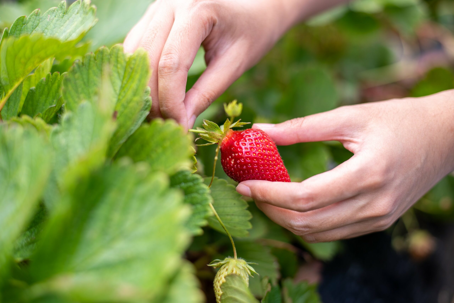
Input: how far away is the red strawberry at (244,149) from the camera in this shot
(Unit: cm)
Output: It's roughly 17.7 cm from the lens.
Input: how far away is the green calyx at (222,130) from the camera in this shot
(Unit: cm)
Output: It's roughly 18.2 cm from the lens.
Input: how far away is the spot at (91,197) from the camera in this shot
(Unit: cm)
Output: It's roughly 10.8 cm from the lens.
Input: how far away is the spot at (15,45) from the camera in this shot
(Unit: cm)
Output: It's roughly 13.4 cm from the lens.
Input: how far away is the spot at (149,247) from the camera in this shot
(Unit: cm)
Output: It's roughly 10.4 cm from the lens.
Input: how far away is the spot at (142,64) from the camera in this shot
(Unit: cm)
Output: It's roughly 14.2 cm from the lens.
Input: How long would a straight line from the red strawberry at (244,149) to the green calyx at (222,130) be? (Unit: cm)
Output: Just about 1.3 cm.
